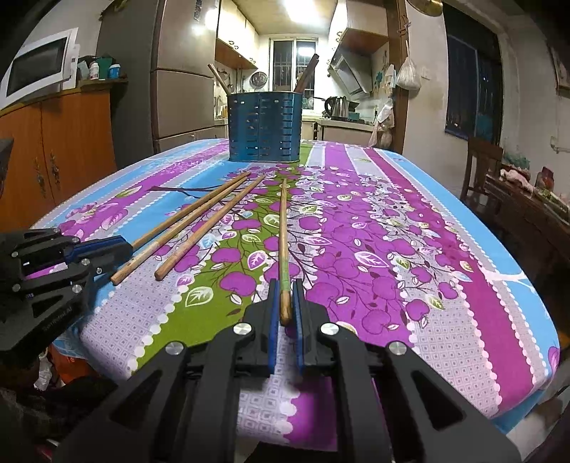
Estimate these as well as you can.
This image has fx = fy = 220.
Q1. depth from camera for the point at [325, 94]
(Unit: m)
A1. 2.983 m

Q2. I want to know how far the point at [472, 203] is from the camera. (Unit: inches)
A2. 53.4 in

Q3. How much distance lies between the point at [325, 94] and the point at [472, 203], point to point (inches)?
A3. 108.7 in

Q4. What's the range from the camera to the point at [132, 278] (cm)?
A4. 13.5 cm

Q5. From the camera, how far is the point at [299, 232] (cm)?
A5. 19.6 cm

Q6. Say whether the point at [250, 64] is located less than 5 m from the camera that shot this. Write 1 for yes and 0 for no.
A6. 1

